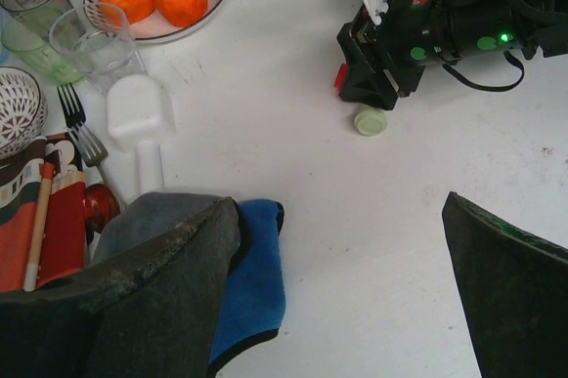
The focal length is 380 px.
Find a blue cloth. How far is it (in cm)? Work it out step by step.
Location: (255, 300)
Edges: (244, 351), (273, 202)
Size in the image = √((273 − 244)² + (351 − 202)²) = 152 px
Physical size ≈ 13.6 cm
Depth = focal length × physical size ÷ size in the image = 380 × 13.6 ÷ 152 = 34.0 cm
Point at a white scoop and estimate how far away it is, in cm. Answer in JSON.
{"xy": [140, 113], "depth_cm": 42.5}
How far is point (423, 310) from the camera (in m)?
0.35
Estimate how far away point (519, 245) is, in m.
0.09
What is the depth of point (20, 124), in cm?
44.2
